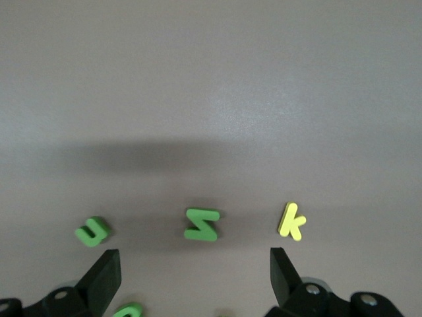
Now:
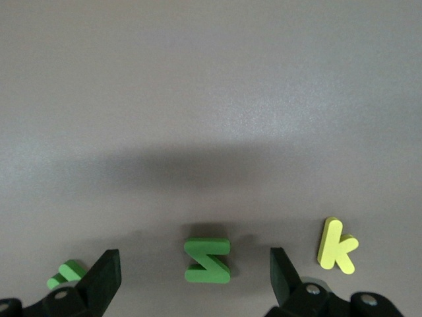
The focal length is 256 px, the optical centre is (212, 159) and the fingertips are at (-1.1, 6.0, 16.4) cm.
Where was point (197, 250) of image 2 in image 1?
[195, 216]
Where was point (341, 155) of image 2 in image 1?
[302, 160]
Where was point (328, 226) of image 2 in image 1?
[288, 207]
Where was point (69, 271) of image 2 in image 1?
[94, 224]
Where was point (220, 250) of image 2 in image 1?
[212, 217]
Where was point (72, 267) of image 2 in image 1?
[96, 221]
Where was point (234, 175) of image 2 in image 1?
[225, 164]
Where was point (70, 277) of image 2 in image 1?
[94, 229]
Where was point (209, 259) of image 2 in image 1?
[203, 223]
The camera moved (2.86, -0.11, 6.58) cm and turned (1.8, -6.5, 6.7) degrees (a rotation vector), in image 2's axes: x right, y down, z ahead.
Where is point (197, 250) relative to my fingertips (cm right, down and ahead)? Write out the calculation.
Same point in image 1: (195, 216)
Lens distortion: small
Without the rotation = (195, 216) rotated by (-1.8, 6.5, -6.7) degrees = (231, 224)
Parallax in x = 231 − 197 = 34 px
Pixels from centre = 231 − 212 = 19 px
Depth = (focal length × move right − pixels from centre × move ahead) ÷ parallax = (256 × 2.86 − 19 × 6.58) ÷ 34 = (732.16 − 125.02) ÷ 34 = 607.14 ÷ 34 = 17.9 cm
Right of the camera = (x − centre x) × depth ÷ focal length = (197 − 212) × 17.9 ÷ 256 = -1.0 cm
Down from the camera = (y − centre y) × depth ÷ focal length = (250 − 159) × 17.9 ÷ 256 = 6.4 cm
From the fingertips = (right, down, depth) − fingertips = (-1.0, 6.4, 17.9) − (-1.1, 6.0, 16.4) = (0.1, 0.4, 1.5) cm
Is that point where the fingertips would close? maybe
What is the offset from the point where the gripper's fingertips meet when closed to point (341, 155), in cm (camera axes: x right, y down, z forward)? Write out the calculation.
Same point in image 1: (302, 160)
Lens distortion: small
Without the rotation = (302, 160) rotated by (-1.8, 6.5, -6.7) degrees = (336, 156)
Parallax in x = 336 − 341 = -5 px, too small to triangulate
Estimated depth ≈ 16.6 cm
Right of the camera = (x − centre x) × depth ÷ focal length = (341 − 212) × 16.6 ÷ 256 = 8.4 cm
Down from the camera = (y − centre y) × depth ÷ focal length = (155 − 159) × 16.6 ÷ 256 = -0.3 cm
From the fingertips = (right, down, depth) − fingertips = (8.4, -0.3, 16.6) − (-1.1, 6.0, 16.4) = (9.5, -6.3, 0.2) cm
Is that point where the fingertips would close? no
